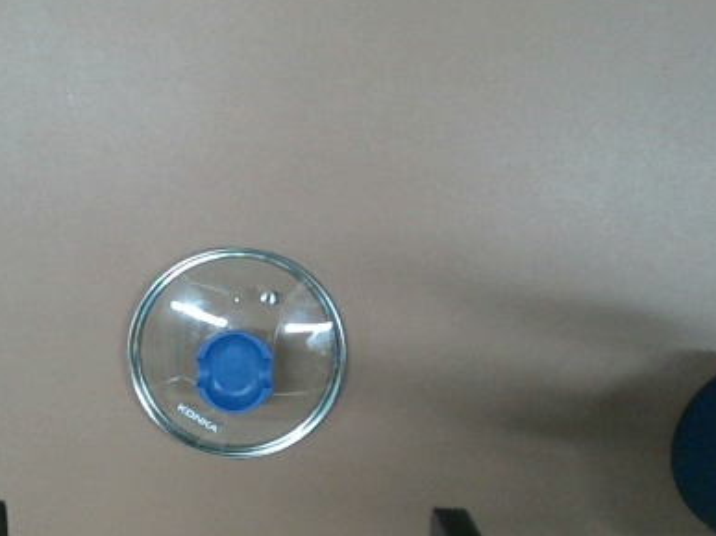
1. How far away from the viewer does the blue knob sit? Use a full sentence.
The distance between the camera and the blue knob comes out to 0.514 m.
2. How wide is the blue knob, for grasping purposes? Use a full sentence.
The estimated width of the blue knob is 0.052 m.
